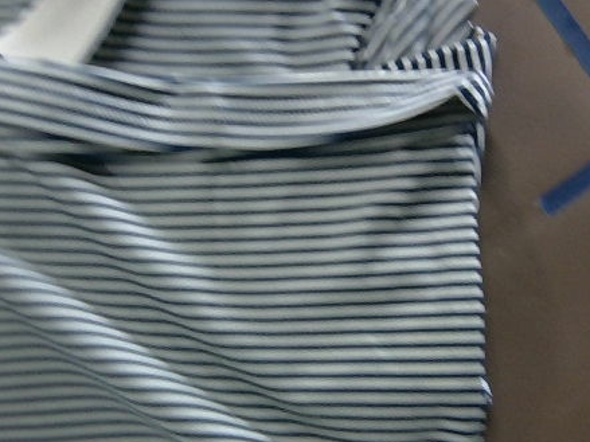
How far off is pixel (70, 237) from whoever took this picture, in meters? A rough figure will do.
Its depth is about 0.31 meters.
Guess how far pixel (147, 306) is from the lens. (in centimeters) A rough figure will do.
The camera is 30 centimeters from pixel (147, 306).
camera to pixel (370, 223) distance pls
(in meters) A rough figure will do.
About 0.29 meters from the camera.
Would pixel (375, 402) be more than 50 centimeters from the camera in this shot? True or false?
false
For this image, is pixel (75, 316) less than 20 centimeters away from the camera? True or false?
false
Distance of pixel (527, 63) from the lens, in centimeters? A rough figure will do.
About 29 centimeters from the camera.
